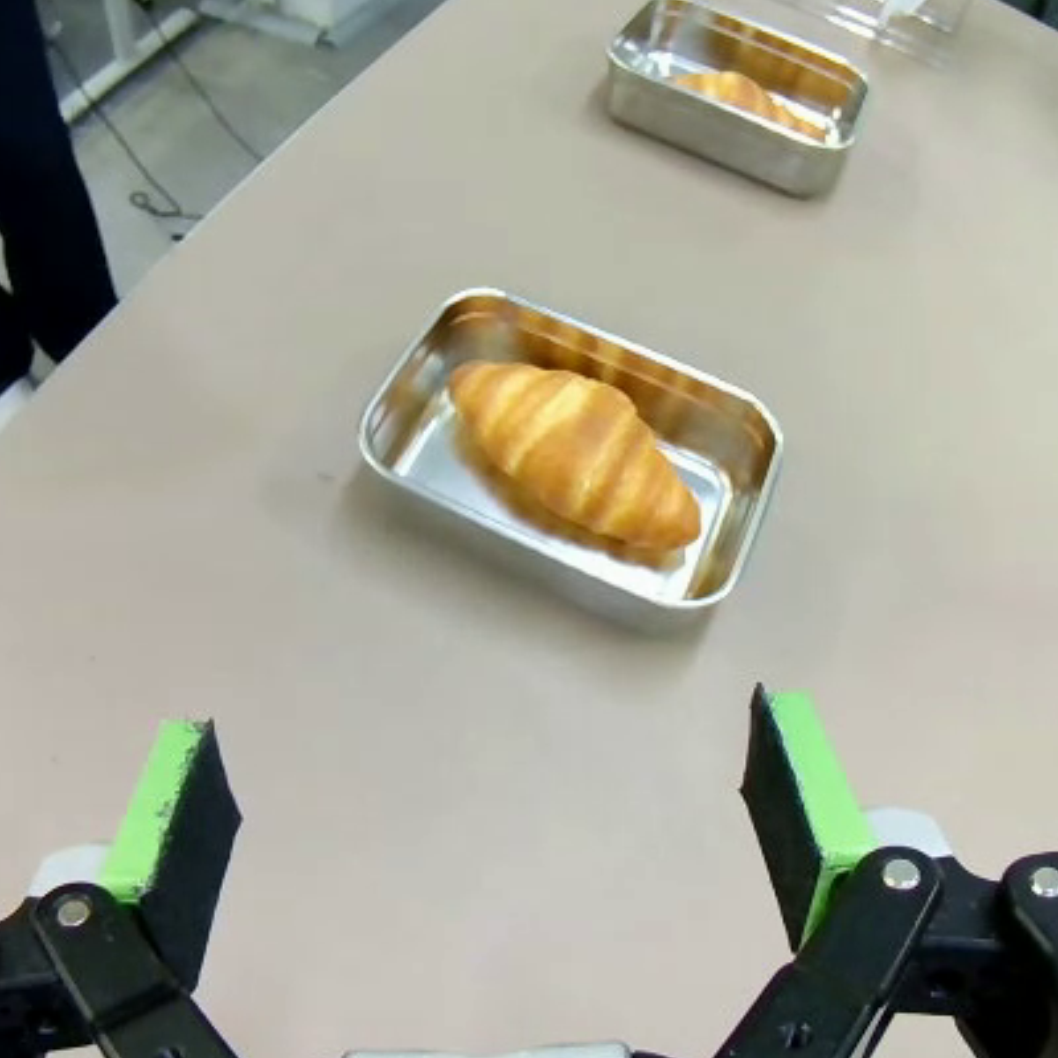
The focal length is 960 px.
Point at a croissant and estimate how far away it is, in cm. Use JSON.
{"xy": [556, 432], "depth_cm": 45.8}
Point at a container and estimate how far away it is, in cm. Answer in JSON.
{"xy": [715, 432], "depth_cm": 48.0}
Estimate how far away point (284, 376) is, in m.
0.513
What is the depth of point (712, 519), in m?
0.484
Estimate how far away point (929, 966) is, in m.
0.087
